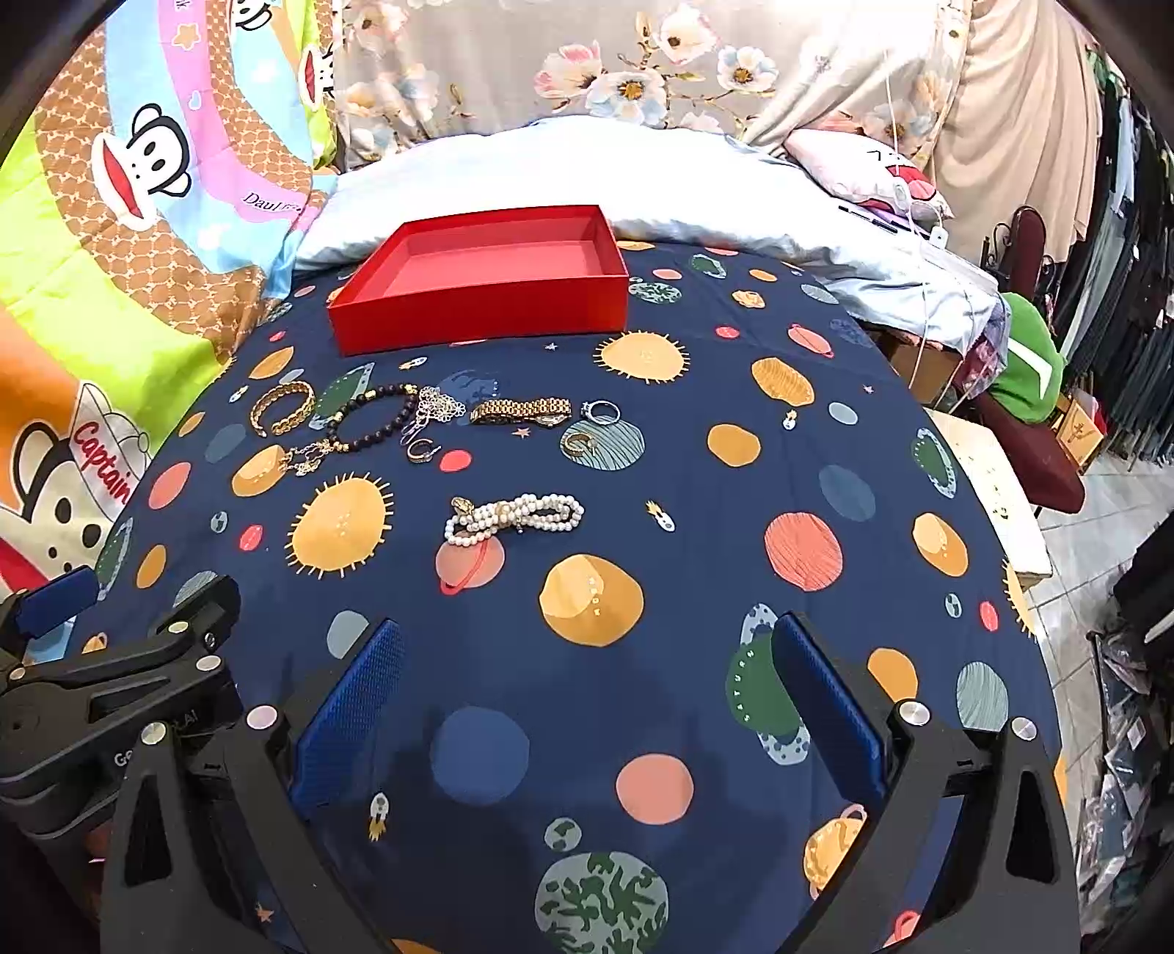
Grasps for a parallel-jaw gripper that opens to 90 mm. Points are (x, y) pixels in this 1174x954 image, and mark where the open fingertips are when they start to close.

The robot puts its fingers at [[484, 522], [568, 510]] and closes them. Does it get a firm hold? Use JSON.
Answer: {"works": false, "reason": "too_narrow"}

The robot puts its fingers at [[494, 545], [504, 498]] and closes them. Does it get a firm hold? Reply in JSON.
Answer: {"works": true}

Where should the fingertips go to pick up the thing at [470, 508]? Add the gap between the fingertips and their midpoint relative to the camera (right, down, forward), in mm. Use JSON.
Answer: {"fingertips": [[513, 547], [519, 489]], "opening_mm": 36, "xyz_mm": [-37, 12, 228]}

